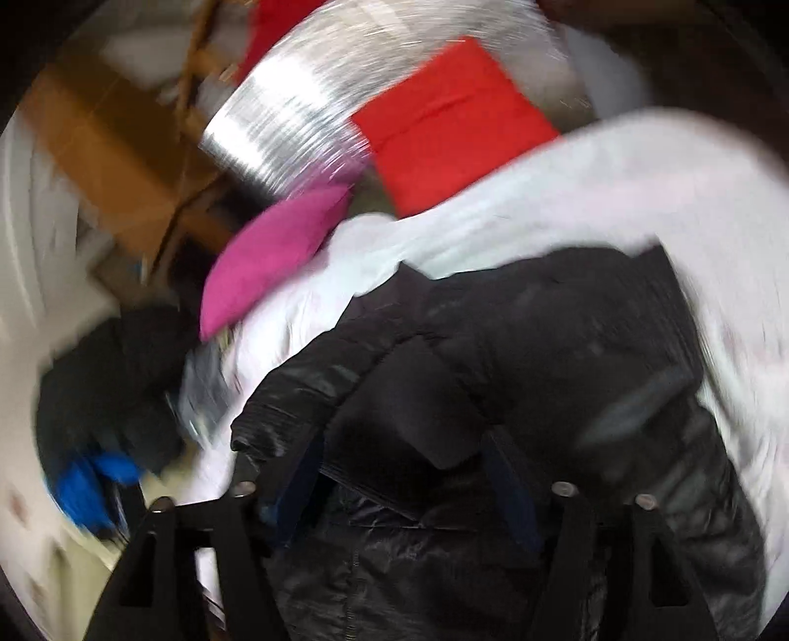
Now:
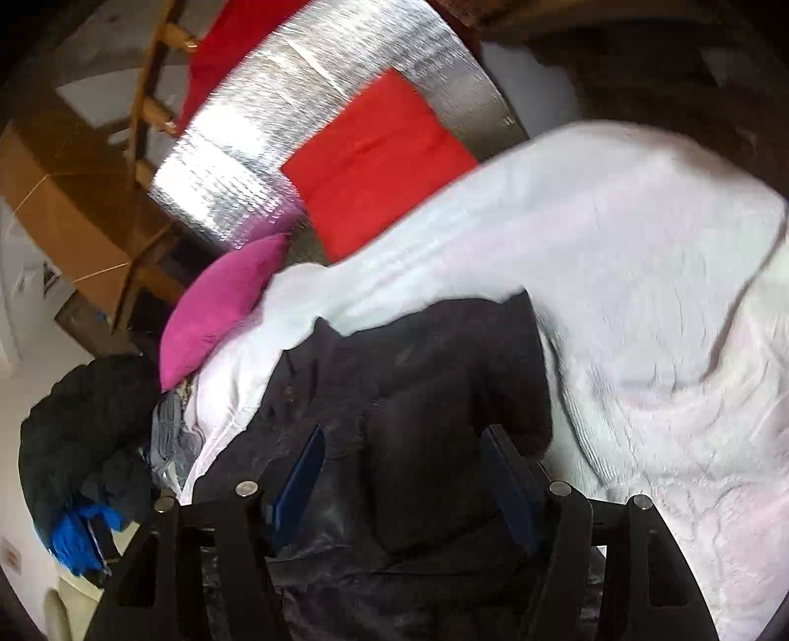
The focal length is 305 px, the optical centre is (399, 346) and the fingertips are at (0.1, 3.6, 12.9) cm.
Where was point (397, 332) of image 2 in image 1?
[510, 276]
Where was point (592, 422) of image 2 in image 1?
[726, 375]
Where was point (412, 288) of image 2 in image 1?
[519, 237]
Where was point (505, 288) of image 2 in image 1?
[632, 242]
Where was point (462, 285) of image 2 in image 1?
[582, 235]
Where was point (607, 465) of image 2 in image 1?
[739, 415]
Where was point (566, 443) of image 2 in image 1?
[706, 391]
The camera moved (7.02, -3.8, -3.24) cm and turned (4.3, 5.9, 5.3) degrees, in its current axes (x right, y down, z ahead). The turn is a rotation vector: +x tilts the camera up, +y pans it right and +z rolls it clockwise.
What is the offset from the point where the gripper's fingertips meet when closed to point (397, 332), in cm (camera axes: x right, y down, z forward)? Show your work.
Same point in image 1: (510, 276)
Lens distortion: too large to triangulate
Estimated depth ≈ 27.2 cm
Right of the camera = (x − centre x) × depth ÷ focal length = (397 − 399) × 27.2 ÷ 305 = -0.2 cm
Down from the camera = (y − centre y) × depth ÷ focal length = (332 − 346) × 27.2 ÷ 305 = -1.2 cm
From the fingertips = (right, down, depth) − fingertips = (-0.2, -1.2, 27.2) − (0.1, 3.6, 12.9) = (-0.3, -4.8, 14.3) cm
Between the fingers? no
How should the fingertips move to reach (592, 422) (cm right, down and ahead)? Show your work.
Same point in image 1: (726, 375)
Lens distortion: too large to triangulate
Estimated depth ≈ 14.9 cm
Right of the camera ≈ 11.4 cm
Down from the camera ≈ 4.5 cm
From the fingertips = (right, down, depth) − fingertips = (11.4, 4.5, 14.9) − (0.1, 3.6, 12.9) = (11.3, 0.9, 2.0) cm
Between the fingers? no
